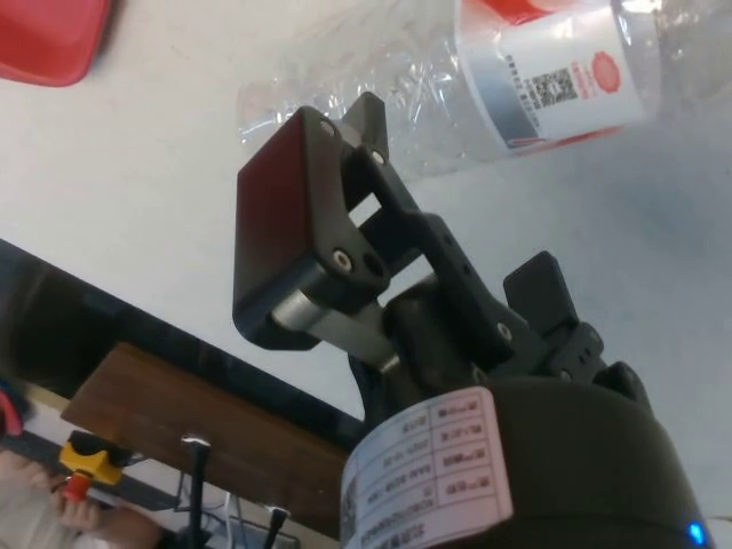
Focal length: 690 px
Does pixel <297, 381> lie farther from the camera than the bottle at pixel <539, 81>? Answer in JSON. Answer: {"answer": true}
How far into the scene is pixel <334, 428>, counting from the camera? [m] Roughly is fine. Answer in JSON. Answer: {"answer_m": 0.82}
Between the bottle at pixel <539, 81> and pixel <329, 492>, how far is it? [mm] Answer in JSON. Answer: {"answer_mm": 867}
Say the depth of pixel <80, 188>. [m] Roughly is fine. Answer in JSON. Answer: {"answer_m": 0.45}
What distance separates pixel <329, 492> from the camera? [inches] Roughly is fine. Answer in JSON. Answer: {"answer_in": 39}
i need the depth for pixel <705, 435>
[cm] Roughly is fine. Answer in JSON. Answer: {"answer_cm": 50}
